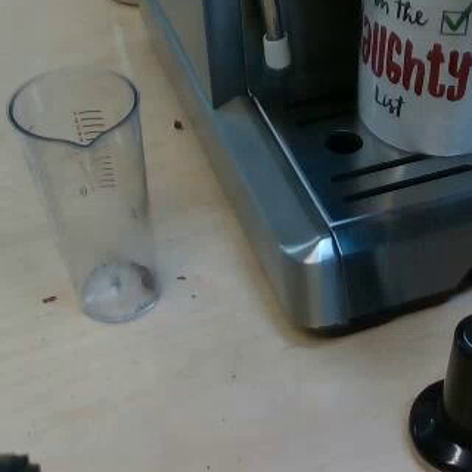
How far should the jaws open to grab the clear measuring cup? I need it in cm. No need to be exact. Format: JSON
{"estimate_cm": 4}
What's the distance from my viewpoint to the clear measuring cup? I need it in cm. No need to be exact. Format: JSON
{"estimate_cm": 39}
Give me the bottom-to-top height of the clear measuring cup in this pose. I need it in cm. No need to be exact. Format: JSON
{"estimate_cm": 11}
